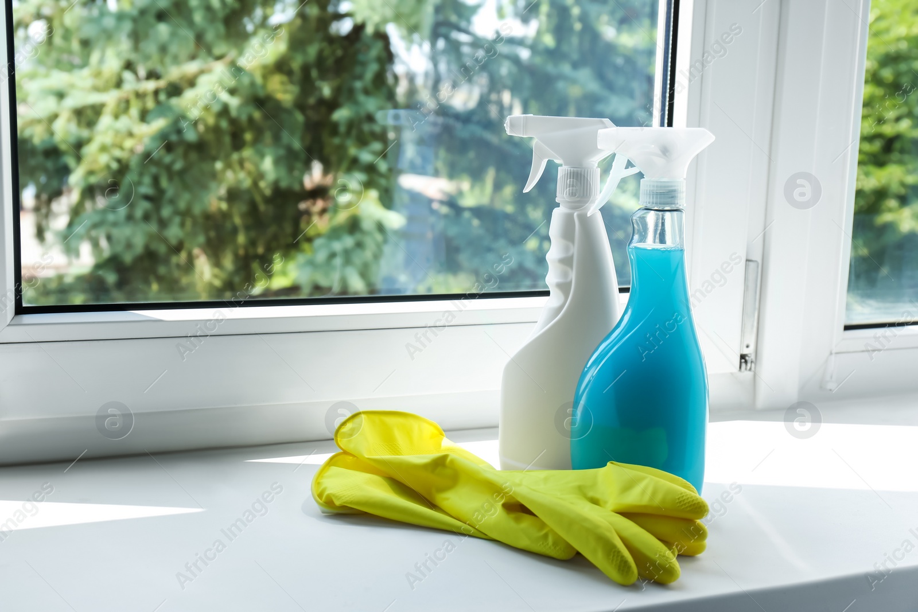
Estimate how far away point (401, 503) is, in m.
0.589
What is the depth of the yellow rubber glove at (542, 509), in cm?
53.6
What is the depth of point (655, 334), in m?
0.572
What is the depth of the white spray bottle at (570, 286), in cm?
61.6
